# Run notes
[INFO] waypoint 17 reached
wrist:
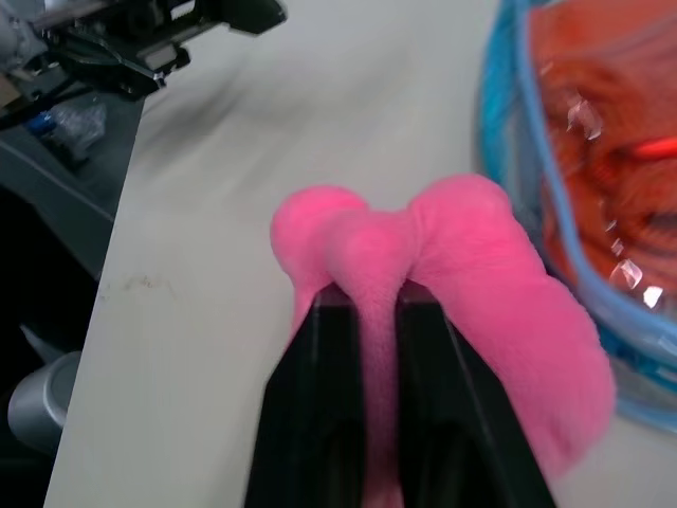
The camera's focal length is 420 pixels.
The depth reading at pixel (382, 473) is seventy millimetres.
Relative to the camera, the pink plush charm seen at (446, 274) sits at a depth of one hundred millimetres.
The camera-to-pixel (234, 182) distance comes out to two hundred sixty-eight millimetres.
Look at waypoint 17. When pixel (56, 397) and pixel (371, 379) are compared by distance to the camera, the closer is pixel (371, 379).
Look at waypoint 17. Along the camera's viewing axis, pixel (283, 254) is one hundred eight millimetres out.
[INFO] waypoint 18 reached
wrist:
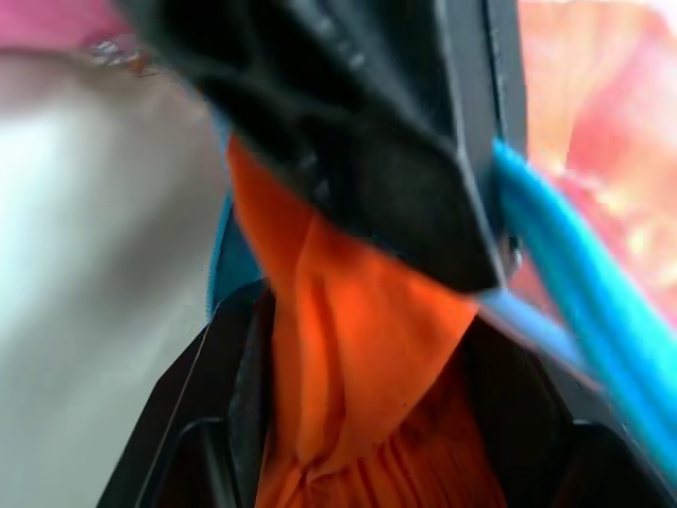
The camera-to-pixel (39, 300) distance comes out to one hundred four millimetres.
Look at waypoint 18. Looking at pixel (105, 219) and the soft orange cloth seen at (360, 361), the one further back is pixel (105, 219).
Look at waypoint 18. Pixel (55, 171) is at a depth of one hundred seventeen millimetres.
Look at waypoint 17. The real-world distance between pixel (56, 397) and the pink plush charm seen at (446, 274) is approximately three hundred forty-five millimetres.
